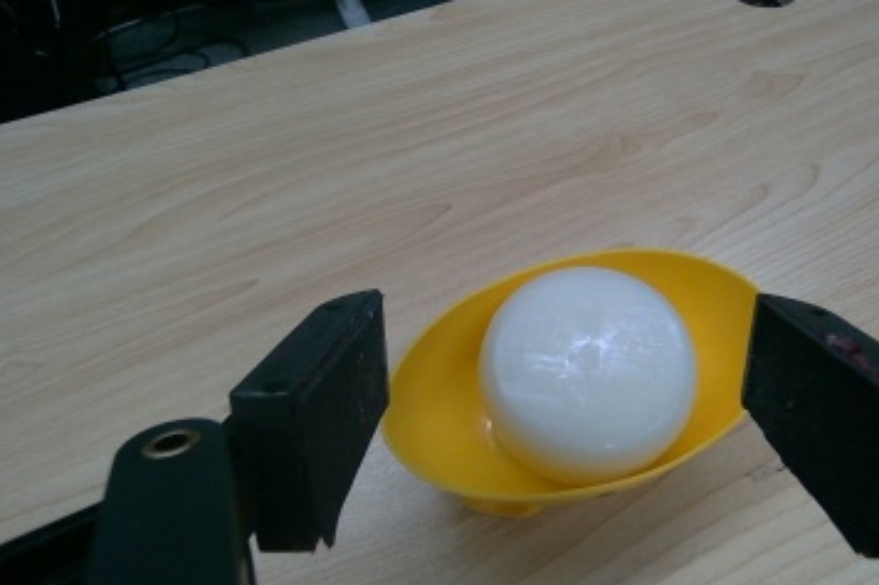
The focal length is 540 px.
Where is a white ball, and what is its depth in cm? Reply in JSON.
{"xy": [588, 351], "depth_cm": 15.5}
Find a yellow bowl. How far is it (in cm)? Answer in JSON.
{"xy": [438, 435], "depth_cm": 16.9}
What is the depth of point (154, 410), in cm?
21.5
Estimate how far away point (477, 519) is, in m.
0.19
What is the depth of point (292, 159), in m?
0.29
